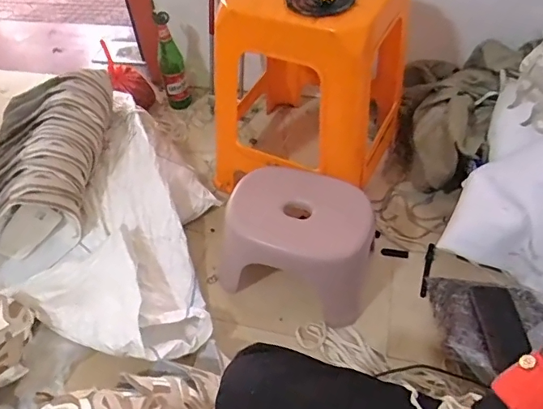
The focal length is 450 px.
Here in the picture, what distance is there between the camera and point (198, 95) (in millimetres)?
1473

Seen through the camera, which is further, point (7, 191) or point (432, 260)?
point (432, 260)

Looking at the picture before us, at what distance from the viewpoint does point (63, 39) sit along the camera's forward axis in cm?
173.9

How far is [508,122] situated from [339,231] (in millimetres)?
534

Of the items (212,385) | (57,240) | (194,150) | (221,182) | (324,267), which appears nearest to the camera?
(212,385)

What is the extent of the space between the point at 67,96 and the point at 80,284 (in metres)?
0.44

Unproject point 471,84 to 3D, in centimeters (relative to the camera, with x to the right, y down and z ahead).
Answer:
(48.8, -29.5, 115.0)

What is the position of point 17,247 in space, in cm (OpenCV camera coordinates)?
(-57.4, 9.6, 97.3)

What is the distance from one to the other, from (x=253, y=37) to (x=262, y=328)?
577mm

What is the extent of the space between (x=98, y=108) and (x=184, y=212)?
34.2cm

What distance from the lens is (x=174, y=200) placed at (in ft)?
3.51

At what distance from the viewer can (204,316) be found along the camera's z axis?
87.6 centimetres

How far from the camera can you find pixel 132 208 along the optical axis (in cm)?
102.9

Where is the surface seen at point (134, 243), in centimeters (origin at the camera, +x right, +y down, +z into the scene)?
(-30.4, 8.7, 97.9)

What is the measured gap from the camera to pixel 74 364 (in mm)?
867

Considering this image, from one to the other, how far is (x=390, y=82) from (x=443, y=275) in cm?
50.3

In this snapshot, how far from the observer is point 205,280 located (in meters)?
1.00

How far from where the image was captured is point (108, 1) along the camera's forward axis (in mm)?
1983

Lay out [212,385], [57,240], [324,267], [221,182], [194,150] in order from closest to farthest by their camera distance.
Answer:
[212,385] < [324,267] < [57,240] < [221,182] < [194,150]

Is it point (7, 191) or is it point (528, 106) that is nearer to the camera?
point (7, 191)

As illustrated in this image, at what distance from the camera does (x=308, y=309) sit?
0.93 metres

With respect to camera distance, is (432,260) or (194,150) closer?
(432,260)

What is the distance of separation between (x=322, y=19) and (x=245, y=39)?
15.2 cm
